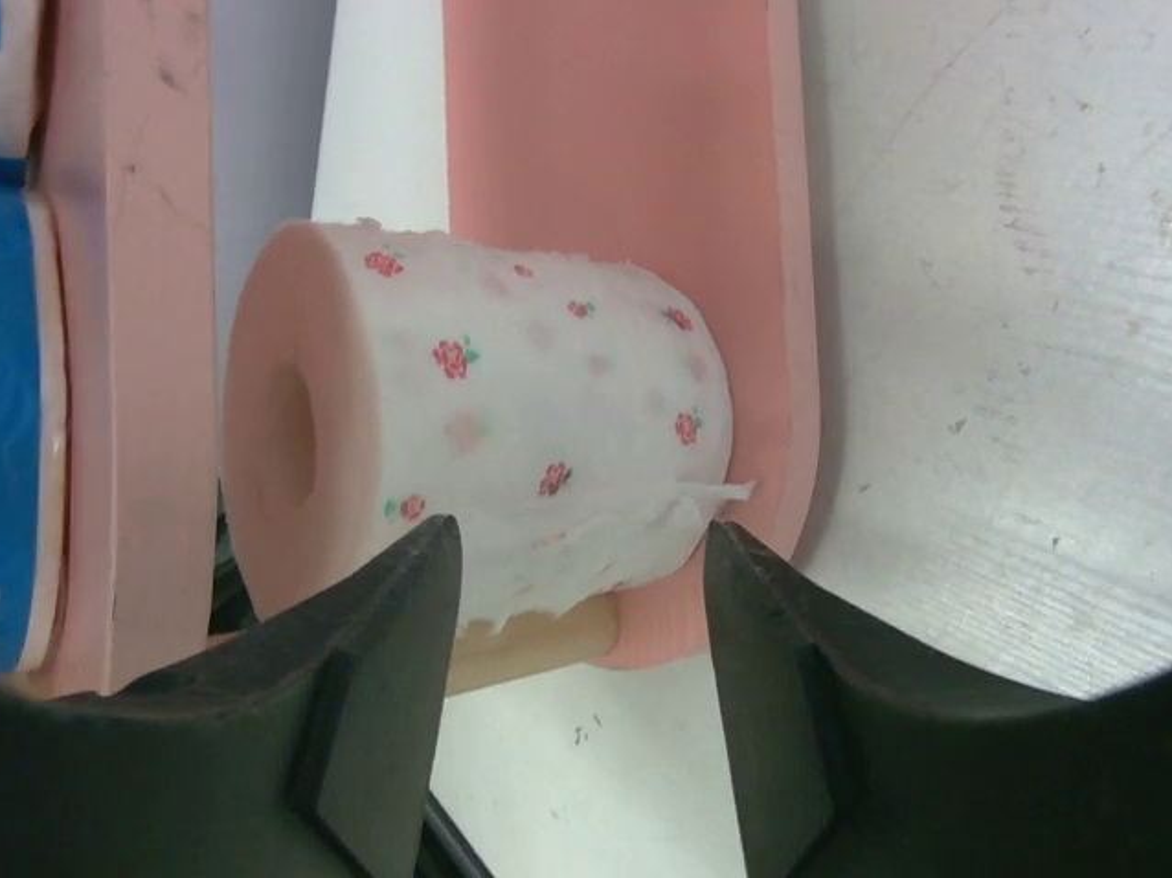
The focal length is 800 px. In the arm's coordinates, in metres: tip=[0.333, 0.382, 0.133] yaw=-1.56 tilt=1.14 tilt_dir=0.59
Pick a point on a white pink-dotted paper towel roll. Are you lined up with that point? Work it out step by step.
White pink-dotted paper towel roll: at (506, 410)
Where the gripper would land if it went straight down: (909, 499)
Error right in the picture ≈ -0.035 m
Error up in the picture ≈ 0.023 m
Picture right, in the arm's axes = (cos(yaw), sin(yaw)) = (cos(-1.56), sin(-1.56)) = (0.011, -1.000)
Picture up, in the arm's axes = (-sin(yaw), cos(yaw)) = (1.000, 0.011)
Move = error right × picture right + error up × picture up = -0.035 × (0.011, -1.000) + 0.023 × (1.000, 0.011) = (0.023, 0.035) m
New position = tip + move = (0.333, 0.382) + (0.023, 0.035) = (0.356, 0.417) m
Distance to move = √(0.023² + 0.035²) = 0.042 m
Lined up (within 0.02 m)? 0.042 ≥ 0.02, so no
